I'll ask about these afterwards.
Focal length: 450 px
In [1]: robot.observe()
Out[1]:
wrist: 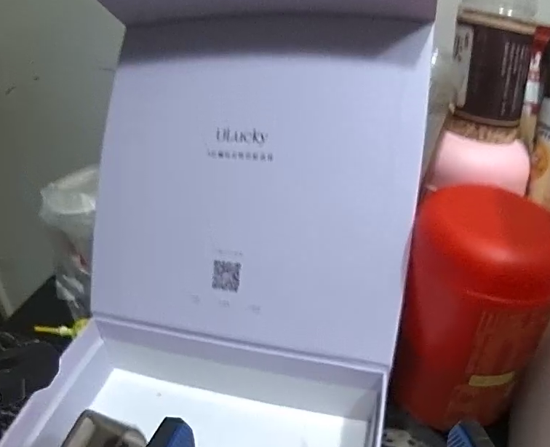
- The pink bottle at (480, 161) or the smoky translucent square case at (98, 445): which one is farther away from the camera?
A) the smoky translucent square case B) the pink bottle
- B) the pink bottle
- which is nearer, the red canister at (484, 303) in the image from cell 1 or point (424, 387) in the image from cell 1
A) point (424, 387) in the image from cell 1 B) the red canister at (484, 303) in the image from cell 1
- B) the red canister at (484, 303) in the image from cell 1
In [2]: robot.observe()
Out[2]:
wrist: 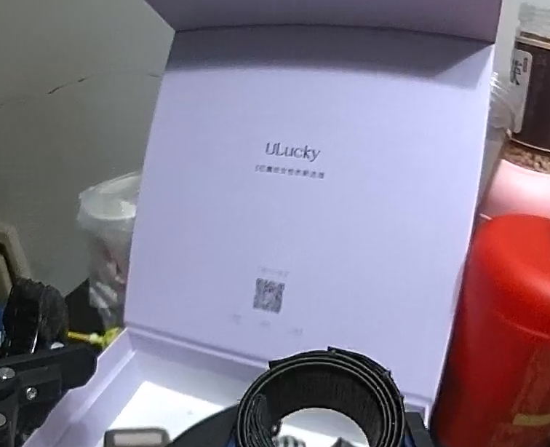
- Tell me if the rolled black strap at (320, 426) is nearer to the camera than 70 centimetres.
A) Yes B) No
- A) Yes
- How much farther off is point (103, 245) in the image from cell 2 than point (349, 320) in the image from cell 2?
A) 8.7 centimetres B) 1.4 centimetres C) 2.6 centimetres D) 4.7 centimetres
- A) 8.7 centimetres
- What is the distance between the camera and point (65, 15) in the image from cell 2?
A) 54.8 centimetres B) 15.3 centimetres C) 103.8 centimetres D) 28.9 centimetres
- A) 54.8 centimetres
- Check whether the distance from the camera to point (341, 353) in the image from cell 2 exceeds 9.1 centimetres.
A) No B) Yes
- B) Yes
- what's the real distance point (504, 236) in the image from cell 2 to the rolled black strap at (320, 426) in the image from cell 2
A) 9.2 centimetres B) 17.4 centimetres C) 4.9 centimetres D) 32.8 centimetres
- B) 17.4 centimetres
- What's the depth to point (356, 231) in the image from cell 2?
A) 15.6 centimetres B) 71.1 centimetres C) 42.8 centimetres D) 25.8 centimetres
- D) 25.8 centimetres
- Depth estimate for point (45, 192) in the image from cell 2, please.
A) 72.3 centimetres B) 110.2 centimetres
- A) 72.3 centimetres
